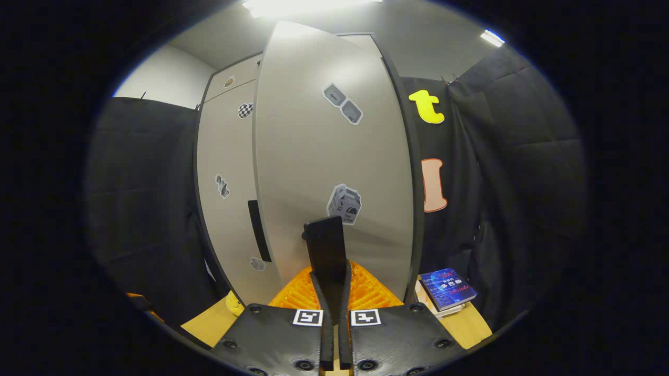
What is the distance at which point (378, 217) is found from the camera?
5.52 inches

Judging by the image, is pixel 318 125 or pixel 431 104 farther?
pixel 431 104

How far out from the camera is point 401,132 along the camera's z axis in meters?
0.136

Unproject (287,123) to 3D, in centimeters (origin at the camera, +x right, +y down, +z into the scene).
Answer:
(-4.4, -6.8, 14.2)

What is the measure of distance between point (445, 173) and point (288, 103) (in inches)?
35.30

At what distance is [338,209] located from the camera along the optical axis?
141 millimetres

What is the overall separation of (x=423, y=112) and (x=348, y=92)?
0.889m

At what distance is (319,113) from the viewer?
0.455ft

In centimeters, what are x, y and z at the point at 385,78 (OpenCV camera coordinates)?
(5.1, -12.7, 13.2)

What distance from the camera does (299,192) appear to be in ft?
0.470

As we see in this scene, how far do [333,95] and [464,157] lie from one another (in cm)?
94.5

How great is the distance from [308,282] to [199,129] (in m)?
0.251

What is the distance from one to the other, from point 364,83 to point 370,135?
0.066 m

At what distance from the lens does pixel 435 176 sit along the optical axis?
0.767 meters

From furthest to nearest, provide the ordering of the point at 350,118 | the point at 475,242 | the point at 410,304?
the point at 475,242
the point at 350,118
the point at 410,304

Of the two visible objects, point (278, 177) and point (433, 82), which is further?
point (433, 82)

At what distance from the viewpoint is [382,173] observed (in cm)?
13.8

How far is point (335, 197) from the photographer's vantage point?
0.141m

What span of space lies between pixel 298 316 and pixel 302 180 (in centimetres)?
11.6

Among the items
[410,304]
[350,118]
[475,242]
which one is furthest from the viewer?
[475,242]

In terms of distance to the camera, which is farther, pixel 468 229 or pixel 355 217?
pixel 468 229

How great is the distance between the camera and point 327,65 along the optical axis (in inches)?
5.27

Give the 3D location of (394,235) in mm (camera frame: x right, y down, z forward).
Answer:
(54, 48, 140)
